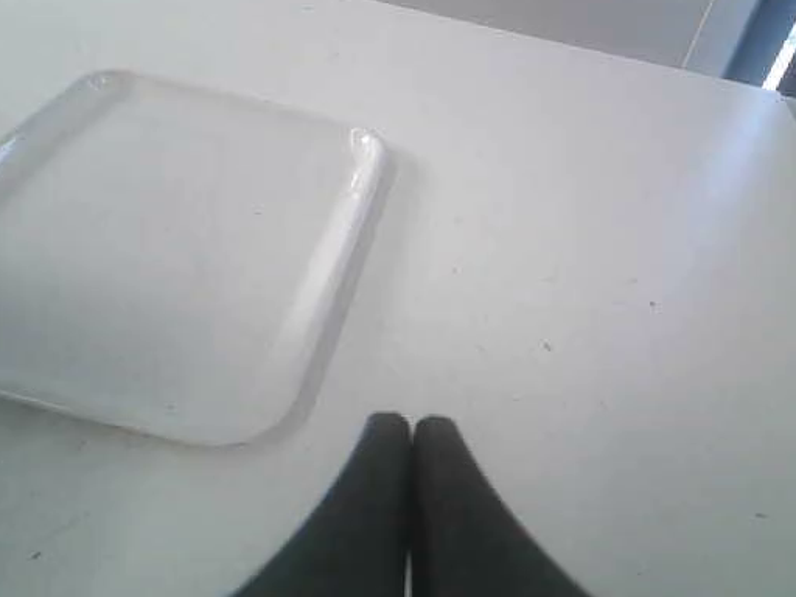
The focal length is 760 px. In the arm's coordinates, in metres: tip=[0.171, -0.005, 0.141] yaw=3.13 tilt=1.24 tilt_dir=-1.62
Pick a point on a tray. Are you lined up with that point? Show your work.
Tray: pixel (132, 257)
Spot straight below the gripper: below the picture
Gap right in the picture ~ -0.114 m
Gap up in the picture ~ 0.219 m
Picture right, in the arm's axes = (cos(yaw), sin(yaw)) = (cos(3.13), sin(3.13)) = (-1.000, 0.012)
Picture up, in the arm's axes = (-sin(yaw), cos(yaw)) = (-0.012, -1.000)
Move = gap right * picture right + gap up * picture up = -0.114 * (-1.000, 0.012) + 0.219 * (-0.012, -1.000) = (0.111, -0.220) m
Target = tip + move = (0.171, -0.005) + (0.111, -0.220) = (0.282, -0.225) m
Length of the move = sqrt(0.111**2 + (-0.220)**2) = 0.246 m
Lined up (within 0.02 m)? 0.246 >= 0.02, so no
